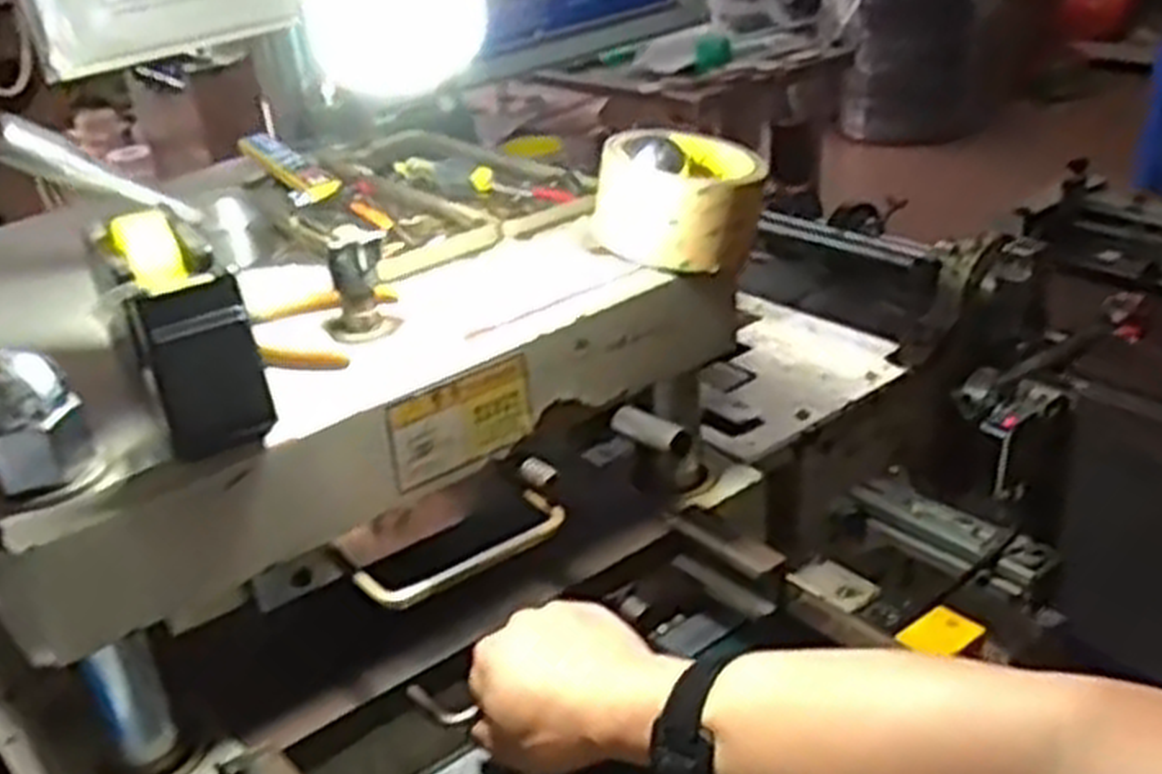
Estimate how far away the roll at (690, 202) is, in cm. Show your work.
Edge pixels: (593, 202), (763, 202)
Physical size ≈ 9.9 cm
Size in the image = 763 - 593 = 170 px
Focal length ≈ 1170 px
Depth = focal length * physical size / size in the image = 1170 * 9.9 / 170 = 68.1 cm
